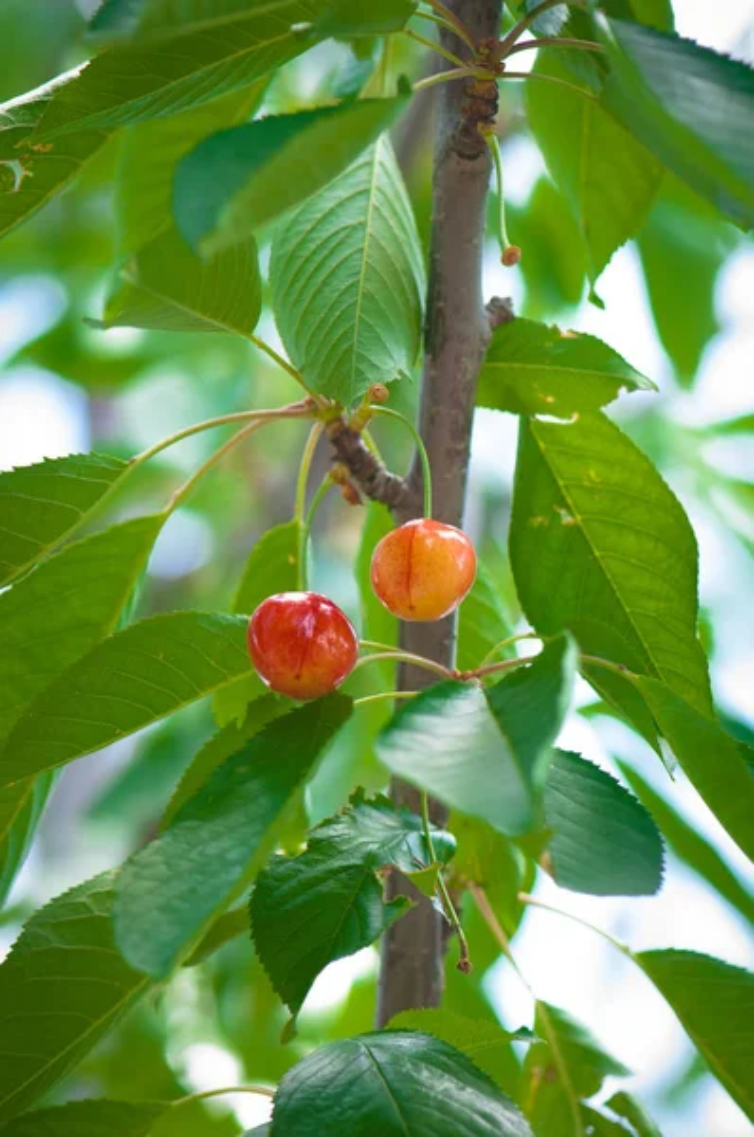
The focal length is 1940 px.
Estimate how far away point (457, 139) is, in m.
0.412
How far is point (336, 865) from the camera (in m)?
0.382
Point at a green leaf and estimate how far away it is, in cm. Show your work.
Position in the image: (609, 559)
Edge pixels: (548, 423), (650, 738)
Span in the image = √((650 - 548)² + (738 - 423)²) = 331 px
Physical span ≈ 7.3 cm
Distance = focal length × physical span / span in the image = 1940 × 7.3 / 331 = 42.8 cm
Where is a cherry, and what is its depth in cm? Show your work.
Position in the image: (302, 645)
Edge pixels: (256, 611), (345, 677)
Span in the image = √((345 - 256)² + (677 - 611)²) = 111 px
Physical span ≈ 2.2 cm
Distance = focal length × physical span / span in the image = 1940 × 2.2 / 111 = 38.5 cm
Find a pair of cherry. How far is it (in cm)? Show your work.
Position in the image: (326, 633)
Edge pixels: (258, 671), (468, 541)
Span in the image = √((468 - 258)² + (671 - 541)²) = 247 px
Physical span ≈ 4.9 cm
Distance = focal length × physical span / span in the image = 1940 × 4.9 / 247 = 38.5 cm
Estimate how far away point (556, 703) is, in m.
0.310
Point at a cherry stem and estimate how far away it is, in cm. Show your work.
Position in the image: (444, 887)
Edge pixels: (421, 791), (466, 973)
Span in the image = √((466 - 421)² + (973 - 791)²) = 187 px
Physical span ≈ 3.7 cm
Distance = focal length × physical span / span in the image = 1940 × 3.7 / 187 = 38.4 cm
